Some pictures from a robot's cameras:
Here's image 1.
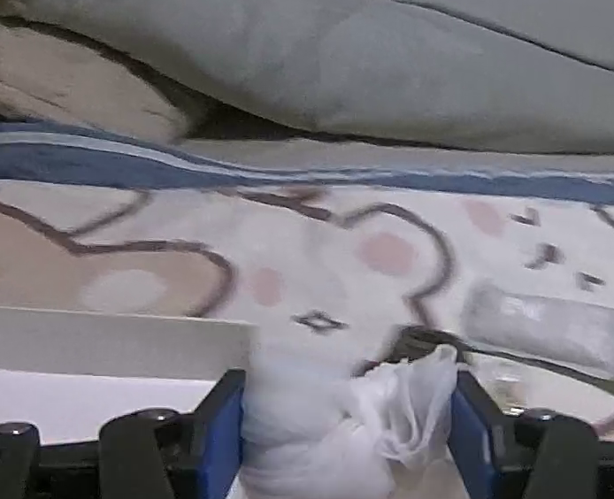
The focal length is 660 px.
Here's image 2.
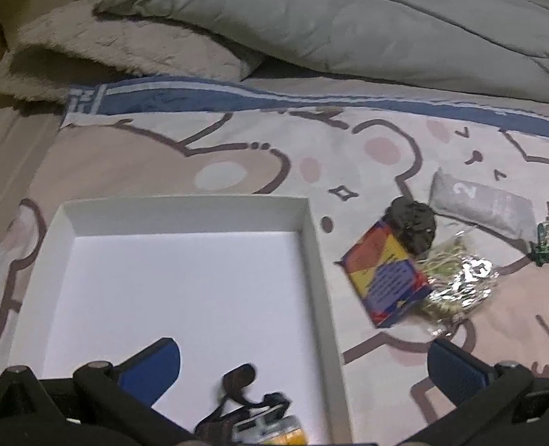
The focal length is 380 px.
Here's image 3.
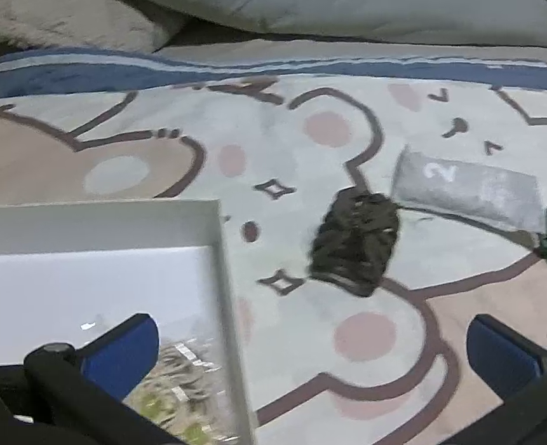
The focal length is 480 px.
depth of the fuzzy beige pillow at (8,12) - 48.5 cm
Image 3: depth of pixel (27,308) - 33.3 cm
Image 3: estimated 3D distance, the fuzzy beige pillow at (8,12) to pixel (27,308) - 38.6 cm
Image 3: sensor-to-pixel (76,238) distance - 36.6 cm
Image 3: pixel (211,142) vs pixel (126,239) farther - pixel (211,142)
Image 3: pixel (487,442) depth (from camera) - 6.2 cm
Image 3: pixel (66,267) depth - 36.3 cm
